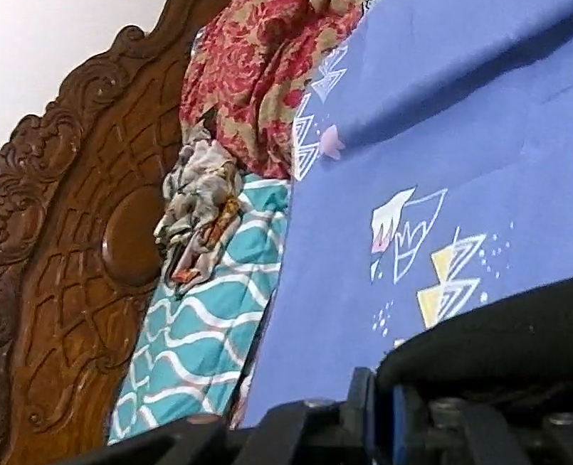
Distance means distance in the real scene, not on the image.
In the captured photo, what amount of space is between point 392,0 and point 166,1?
71.9cm

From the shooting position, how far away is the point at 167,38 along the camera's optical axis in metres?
1.065

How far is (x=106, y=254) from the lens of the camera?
947mm

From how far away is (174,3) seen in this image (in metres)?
1.083

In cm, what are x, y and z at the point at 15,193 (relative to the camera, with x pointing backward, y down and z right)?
(-91.8, -8.2, -54.6)

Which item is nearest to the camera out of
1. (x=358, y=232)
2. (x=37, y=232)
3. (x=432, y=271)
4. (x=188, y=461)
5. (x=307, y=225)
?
(x=188, y=461)

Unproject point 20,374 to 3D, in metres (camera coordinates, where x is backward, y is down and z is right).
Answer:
(-0.868, 0.263, -0.525)

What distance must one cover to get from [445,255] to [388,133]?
23.7cm

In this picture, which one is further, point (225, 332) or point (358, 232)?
point (225, 332)

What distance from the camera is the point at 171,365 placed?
0.768 metres

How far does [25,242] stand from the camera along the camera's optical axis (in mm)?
904

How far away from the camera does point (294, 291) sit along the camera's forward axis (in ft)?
2.266

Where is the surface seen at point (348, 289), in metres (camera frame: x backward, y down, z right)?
(-0.538, 0.060, 0.065)

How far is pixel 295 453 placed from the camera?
0.076m

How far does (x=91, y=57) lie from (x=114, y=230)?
0.389 metres

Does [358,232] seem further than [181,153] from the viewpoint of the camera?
No

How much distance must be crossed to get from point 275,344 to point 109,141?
0.569 meters

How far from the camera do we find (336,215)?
2.144 ft

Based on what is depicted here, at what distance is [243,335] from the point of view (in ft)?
2.445

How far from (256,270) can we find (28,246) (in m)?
0.474

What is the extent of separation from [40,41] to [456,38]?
95.3 cm

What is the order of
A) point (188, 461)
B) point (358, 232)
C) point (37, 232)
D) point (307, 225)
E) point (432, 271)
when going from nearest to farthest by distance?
point (188, 461), point (432, 271), point (358, 232), point (307, 225), point (37, 232)

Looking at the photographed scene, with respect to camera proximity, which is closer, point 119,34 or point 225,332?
point 225,332
